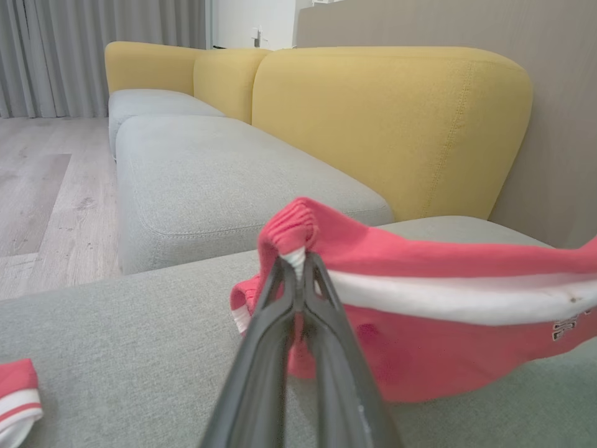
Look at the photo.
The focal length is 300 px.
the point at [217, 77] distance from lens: 186 centimeters
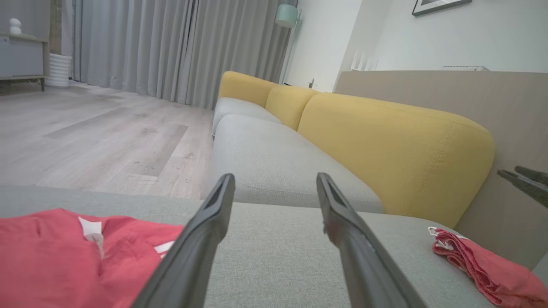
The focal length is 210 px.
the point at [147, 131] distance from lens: 167 centimeters
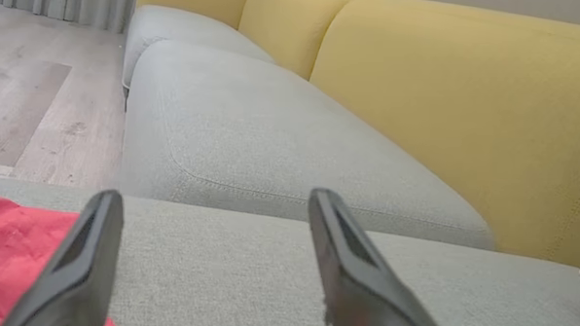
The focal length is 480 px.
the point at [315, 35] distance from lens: 175 centimeters
